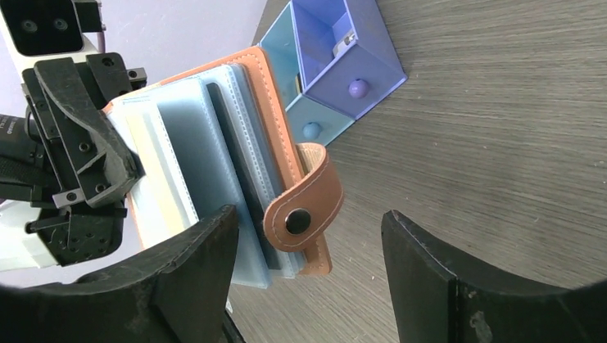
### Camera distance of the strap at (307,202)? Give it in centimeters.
13.8 centimetres

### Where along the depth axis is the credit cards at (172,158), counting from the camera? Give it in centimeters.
15.3 centimetres

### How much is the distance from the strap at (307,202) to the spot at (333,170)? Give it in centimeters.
1.8 centimetres

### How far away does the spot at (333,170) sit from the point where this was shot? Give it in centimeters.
14.6 centimetres

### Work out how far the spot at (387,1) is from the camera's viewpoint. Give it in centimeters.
40.5 centimetres

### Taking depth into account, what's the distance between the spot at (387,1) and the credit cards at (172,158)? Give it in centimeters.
35.1 centimetres

